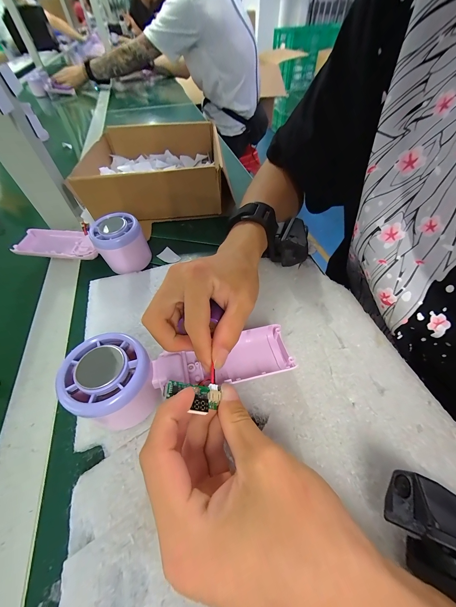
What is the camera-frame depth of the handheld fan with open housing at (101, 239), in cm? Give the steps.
Opposite edges: (13, 252), (142, 228)
Actual size parallel to the image plane ≈ 16.2 cm
Apparent size = √((142 - 13)² + (252 - 228)²) = 131 px
Focal length ≈ 230 px
Distance from the camera = focal length · actual size / apparent size = 230 · 16.2 / 131 = 28.4 cm
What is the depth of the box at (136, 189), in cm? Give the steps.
Opposite edges: (66, 179), (223, 179)
Actual size parallel to the image plane ≈ 26.6 cm
Apparent size = 223 - 66 = 157 px
Distance from the camera = focal length · actual size / apparent size = 230 · 26.6 / 157 = 39.0 cm
